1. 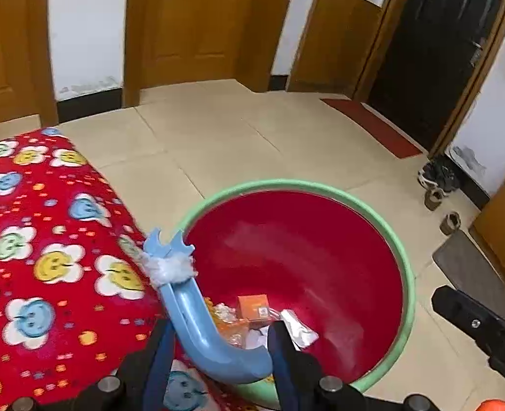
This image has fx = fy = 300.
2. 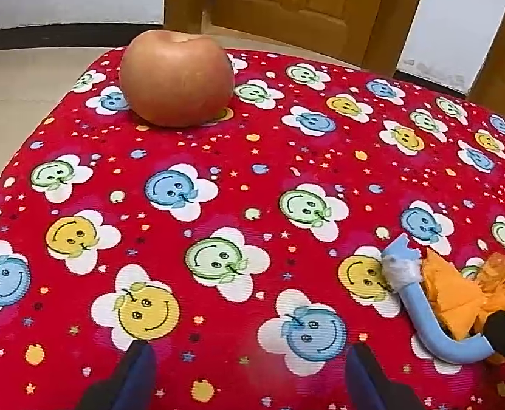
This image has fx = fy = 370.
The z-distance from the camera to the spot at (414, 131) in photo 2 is 276 millimetres.
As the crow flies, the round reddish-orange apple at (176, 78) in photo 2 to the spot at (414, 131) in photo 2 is 186 millimetres.
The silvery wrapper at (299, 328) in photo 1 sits 431 millimetres from the camera.
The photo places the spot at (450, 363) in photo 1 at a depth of 777 millimetres.
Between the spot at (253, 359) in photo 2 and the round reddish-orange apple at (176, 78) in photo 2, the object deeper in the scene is the round reddish-orange apple at (176, 78) in photo 2.
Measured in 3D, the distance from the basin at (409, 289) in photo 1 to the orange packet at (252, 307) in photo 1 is 245 millimetres.
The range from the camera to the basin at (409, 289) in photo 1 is 257 millimetres.
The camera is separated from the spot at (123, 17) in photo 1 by 1110 millimetres.
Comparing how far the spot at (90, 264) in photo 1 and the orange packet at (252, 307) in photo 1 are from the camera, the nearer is the spot at (90, 264) in photo 1.
